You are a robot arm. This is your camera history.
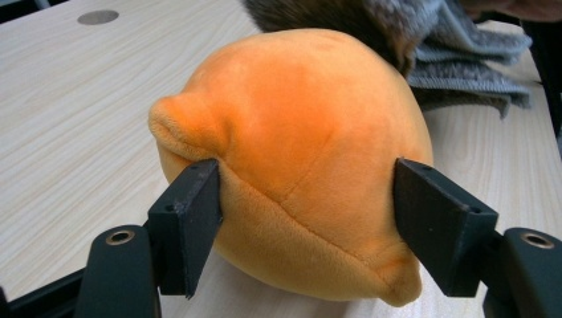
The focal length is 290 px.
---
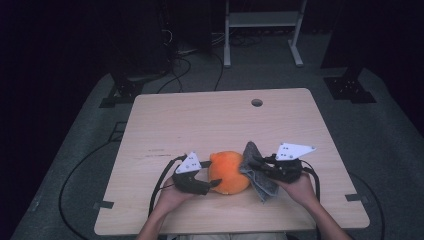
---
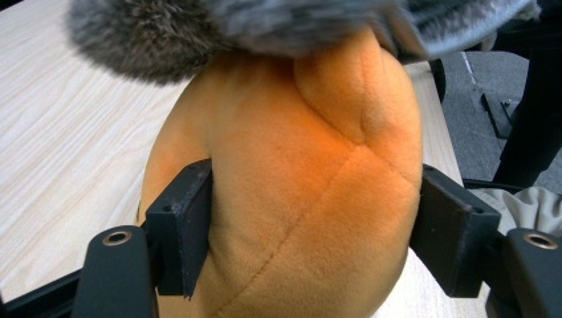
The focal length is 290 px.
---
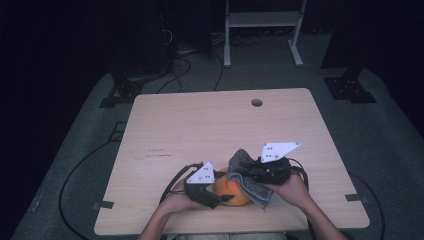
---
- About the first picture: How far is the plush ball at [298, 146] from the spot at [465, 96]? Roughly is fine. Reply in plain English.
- I get 14 cm.
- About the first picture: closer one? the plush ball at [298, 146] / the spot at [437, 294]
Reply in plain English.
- The plush ball at [298, 146], it seems.
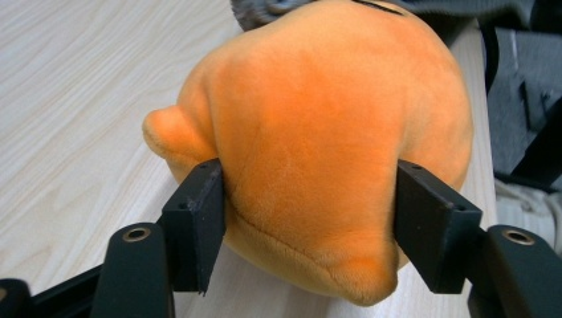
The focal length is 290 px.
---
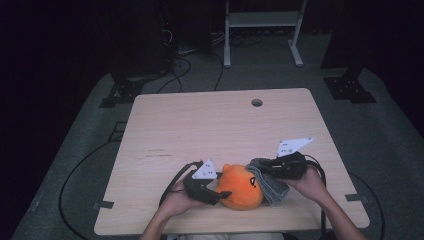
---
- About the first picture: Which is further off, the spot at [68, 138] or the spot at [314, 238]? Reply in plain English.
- The spot at [68, 138], by depth.
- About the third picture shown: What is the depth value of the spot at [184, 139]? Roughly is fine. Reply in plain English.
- Roughly 10 cm from the viewpoint.
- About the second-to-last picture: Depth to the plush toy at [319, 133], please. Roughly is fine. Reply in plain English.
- The depth is 8 cm.
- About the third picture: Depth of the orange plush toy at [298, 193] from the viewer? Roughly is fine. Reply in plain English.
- Approximately 7 cm.
